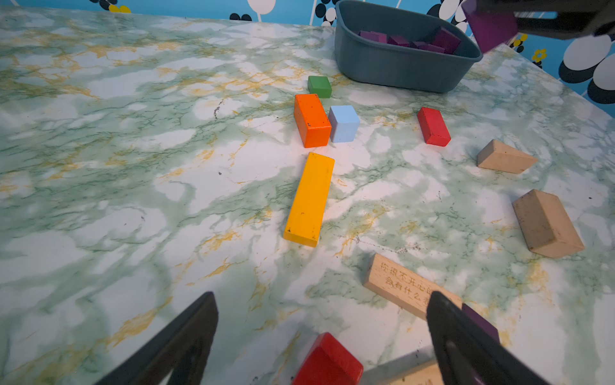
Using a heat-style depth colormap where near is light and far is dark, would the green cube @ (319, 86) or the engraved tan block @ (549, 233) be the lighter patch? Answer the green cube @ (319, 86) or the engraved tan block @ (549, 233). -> The engraved tan block
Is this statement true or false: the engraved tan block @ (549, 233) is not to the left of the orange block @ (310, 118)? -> True
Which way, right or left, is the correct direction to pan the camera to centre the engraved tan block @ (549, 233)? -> Right
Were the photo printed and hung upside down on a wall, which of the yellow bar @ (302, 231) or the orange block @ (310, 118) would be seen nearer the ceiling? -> The yellow bar
